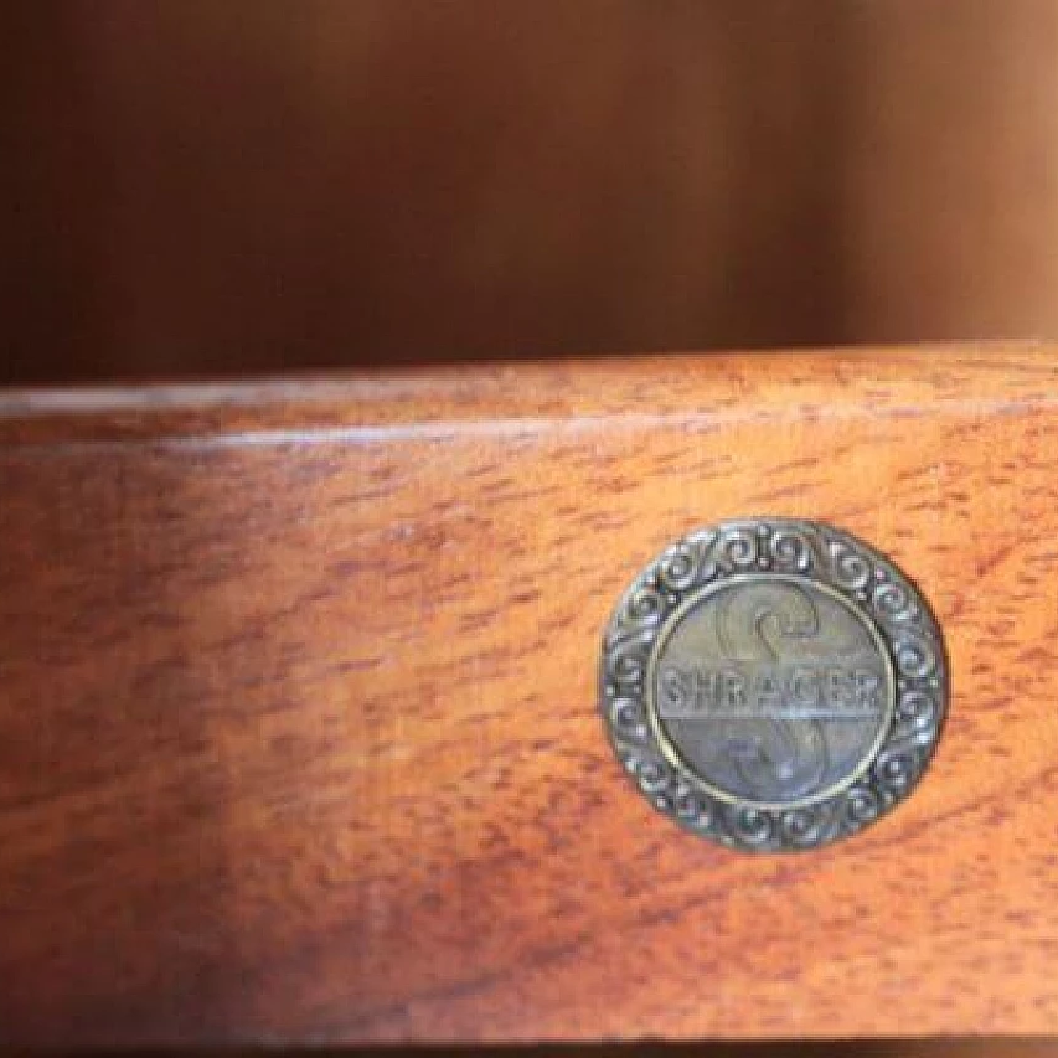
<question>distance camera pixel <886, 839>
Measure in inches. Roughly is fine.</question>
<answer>That's 9 in.</answer>
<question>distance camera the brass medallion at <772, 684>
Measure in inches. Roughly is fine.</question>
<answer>That's 9 in.</answer>
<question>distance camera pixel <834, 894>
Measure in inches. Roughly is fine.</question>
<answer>That's 9 in.</answer>
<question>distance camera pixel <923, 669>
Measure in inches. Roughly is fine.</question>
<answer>That's 9 in.</answer>
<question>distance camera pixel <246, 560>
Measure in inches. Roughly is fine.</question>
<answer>That's 9 in.</answer>
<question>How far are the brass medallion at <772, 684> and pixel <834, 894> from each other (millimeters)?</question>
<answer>Close to 17 mm.</answer>
